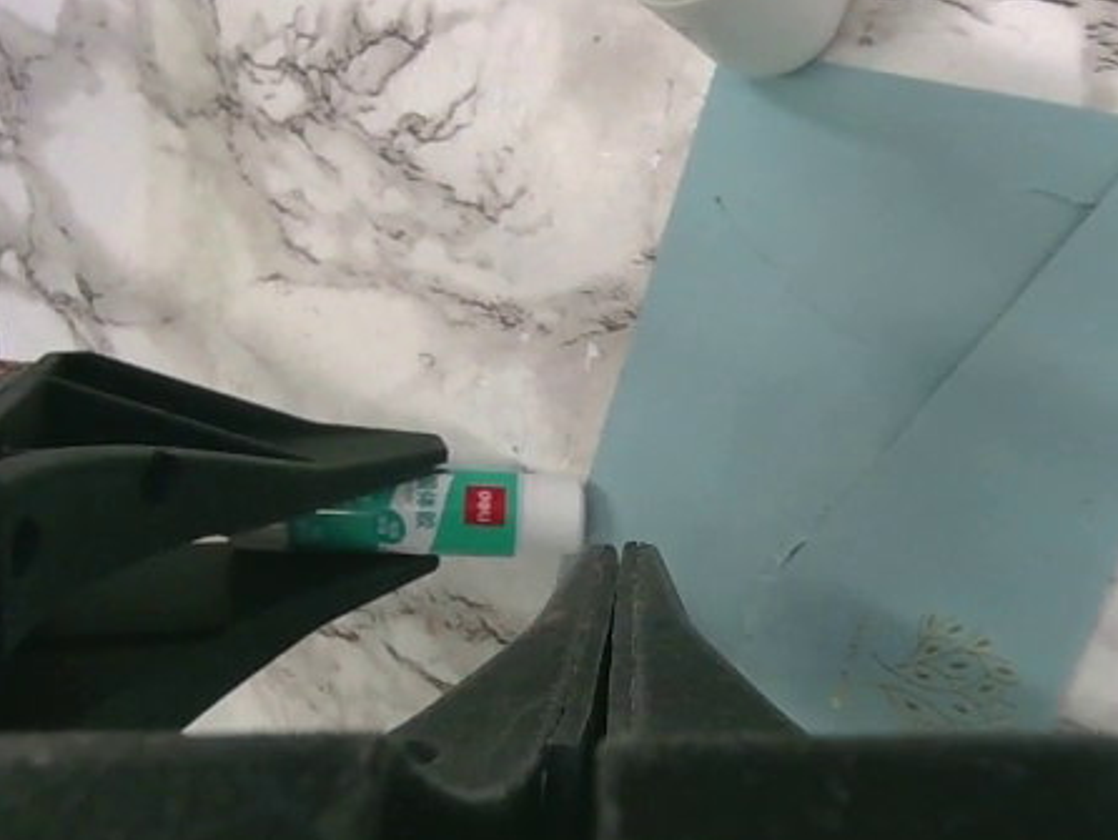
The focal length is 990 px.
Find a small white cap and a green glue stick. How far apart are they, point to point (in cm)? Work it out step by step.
Small white cap: at (547, 497), depth ≈ 21.5 cm
Green glue stick: at (459, 510), depth ≈ 20.9 cm
Offset in the image plane ≈ 1.8 cm
Depth offset = 21.5 − 20.9 = 0.6 cm
Total distance = √(offset in the image plane² + depth offset²) = √(1.8² + 0.6²) = 1.9 cm
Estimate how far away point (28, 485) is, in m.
0.120
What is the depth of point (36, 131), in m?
0.354
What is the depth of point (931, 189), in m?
0.189
